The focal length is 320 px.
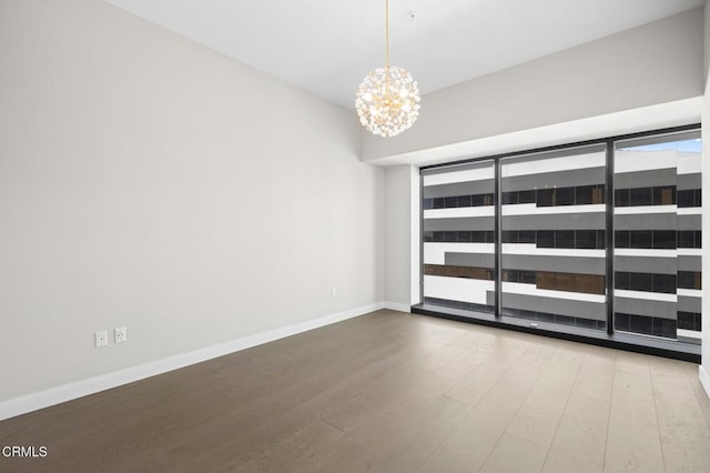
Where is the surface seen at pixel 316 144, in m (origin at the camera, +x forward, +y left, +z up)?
(4.22, 0.50, 1.20)

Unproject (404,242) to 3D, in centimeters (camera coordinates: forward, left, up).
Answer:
(504, -77, -10)

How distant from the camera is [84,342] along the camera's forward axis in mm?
2430

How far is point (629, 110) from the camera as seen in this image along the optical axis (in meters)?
2.86

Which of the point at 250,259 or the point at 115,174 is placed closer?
the point at 115,174

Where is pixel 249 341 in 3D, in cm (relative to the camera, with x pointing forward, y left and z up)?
(346, 114, -112)

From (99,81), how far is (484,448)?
3.68 meters

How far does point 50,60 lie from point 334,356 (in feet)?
10.7

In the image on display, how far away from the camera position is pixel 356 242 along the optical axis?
4812mm

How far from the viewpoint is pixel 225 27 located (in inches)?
113

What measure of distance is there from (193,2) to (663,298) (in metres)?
5.21

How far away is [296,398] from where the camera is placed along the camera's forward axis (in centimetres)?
239

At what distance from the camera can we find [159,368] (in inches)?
110

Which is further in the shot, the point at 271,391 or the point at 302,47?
the point at 302,47

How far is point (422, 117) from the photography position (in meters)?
4.22

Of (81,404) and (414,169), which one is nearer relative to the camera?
(81,404)

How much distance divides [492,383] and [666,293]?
2324 mm

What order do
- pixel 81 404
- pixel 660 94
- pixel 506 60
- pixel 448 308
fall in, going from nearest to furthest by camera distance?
pixel 81 404, pixel 660 94, pixel 506 60, pixel 448 308

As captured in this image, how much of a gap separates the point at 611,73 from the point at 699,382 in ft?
8.90

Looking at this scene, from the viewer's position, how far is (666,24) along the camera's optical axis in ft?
8.87

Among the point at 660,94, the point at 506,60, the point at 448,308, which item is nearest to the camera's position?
the point at 660,94

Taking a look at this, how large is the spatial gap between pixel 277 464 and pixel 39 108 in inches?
111

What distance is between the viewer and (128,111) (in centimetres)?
264
